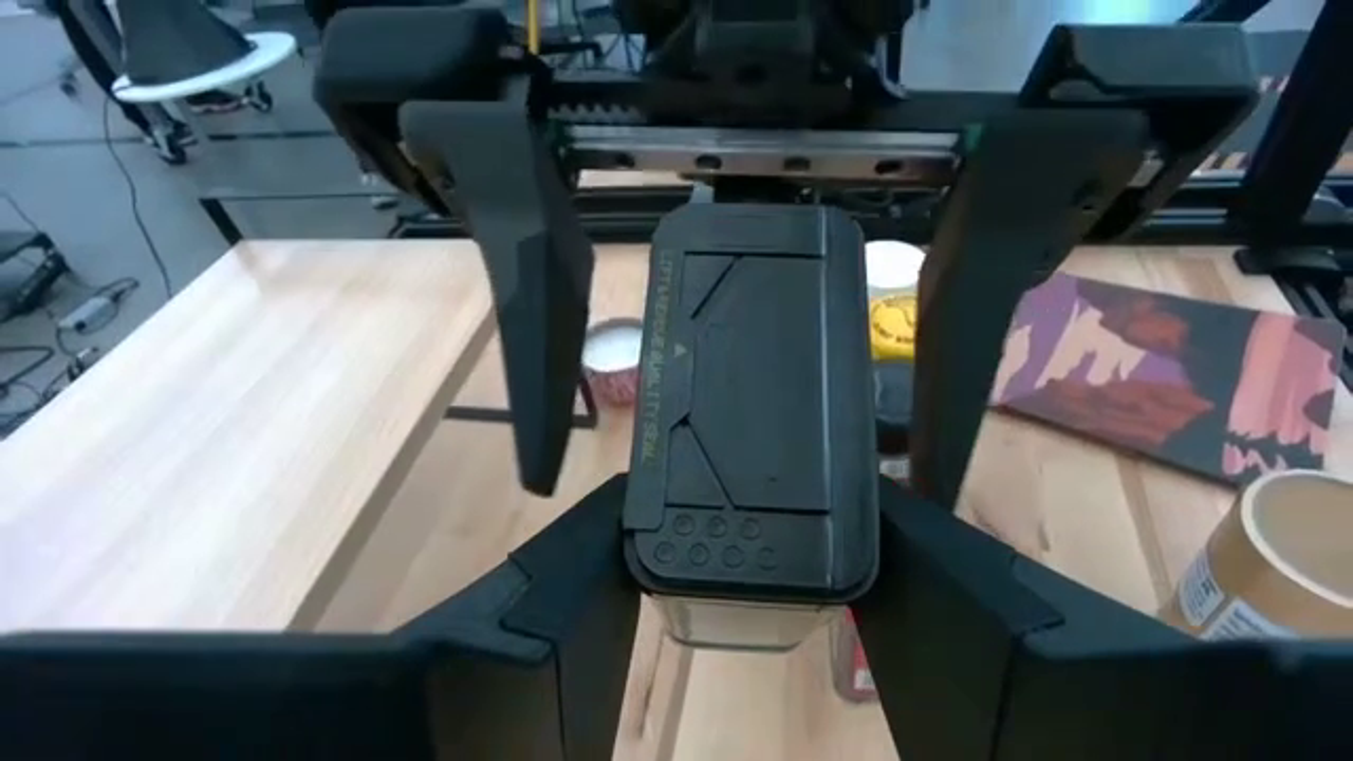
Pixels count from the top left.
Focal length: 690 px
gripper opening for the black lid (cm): 3.1
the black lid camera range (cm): 8.8
